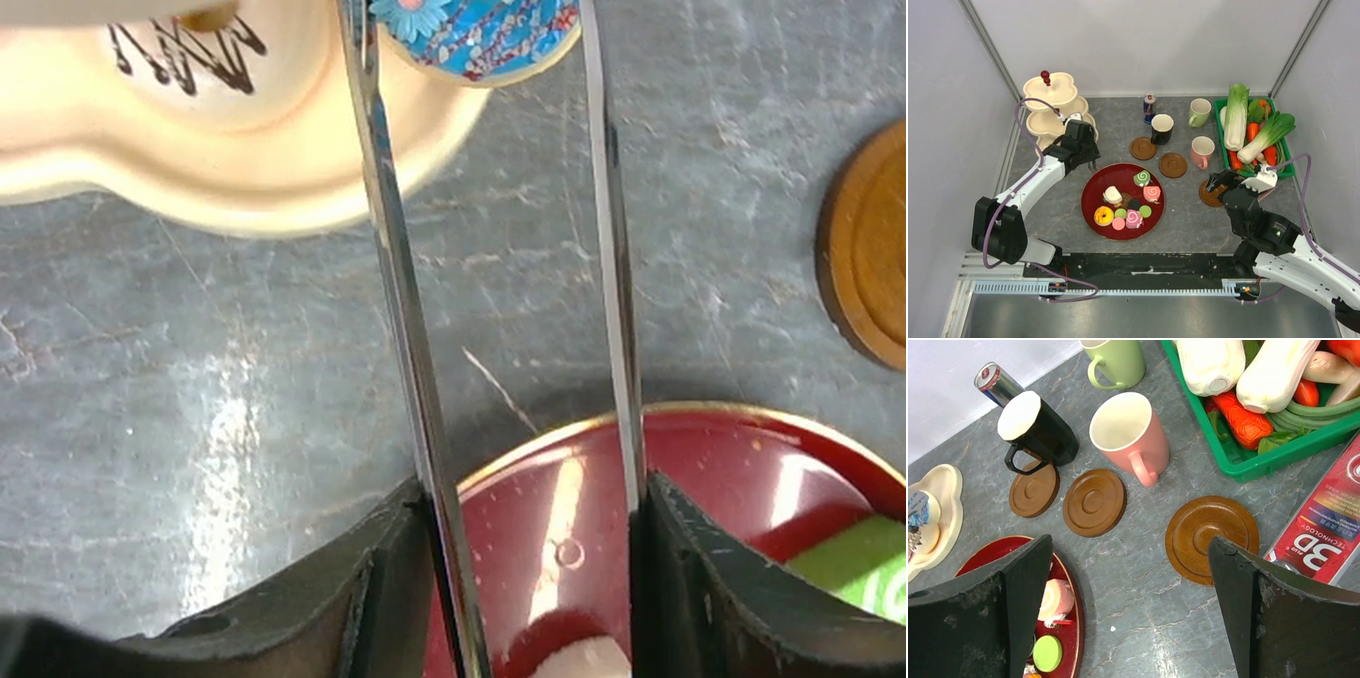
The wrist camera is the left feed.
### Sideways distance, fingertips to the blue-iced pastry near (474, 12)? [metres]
Estimate: 0.016 m left.

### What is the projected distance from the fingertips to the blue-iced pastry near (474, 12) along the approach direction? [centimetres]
11.2 cm forward.

